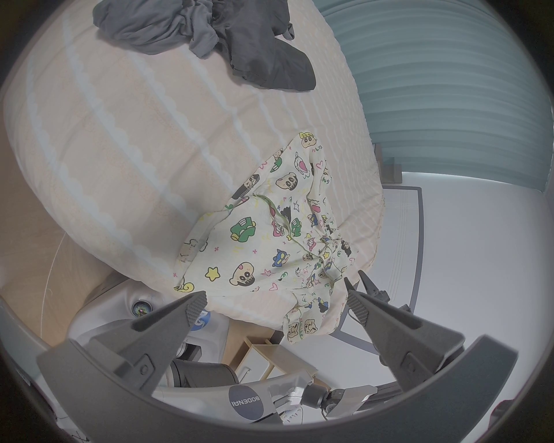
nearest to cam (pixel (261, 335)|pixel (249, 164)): pixel (249, 164)
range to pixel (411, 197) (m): 1.115
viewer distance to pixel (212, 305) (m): 0.230
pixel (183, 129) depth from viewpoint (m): 0.160
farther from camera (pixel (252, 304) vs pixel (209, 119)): pixel (252, 304)
